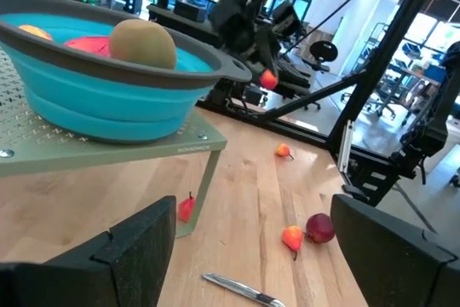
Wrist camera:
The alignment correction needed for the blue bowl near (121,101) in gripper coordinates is 3.3 in to the left and 1.0 in up.
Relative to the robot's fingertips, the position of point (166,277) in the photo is lower.
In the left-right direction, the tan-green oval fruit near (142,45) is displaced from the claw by 3.0 in to the left.
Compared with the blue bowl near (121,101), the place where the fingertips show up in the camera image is lower.
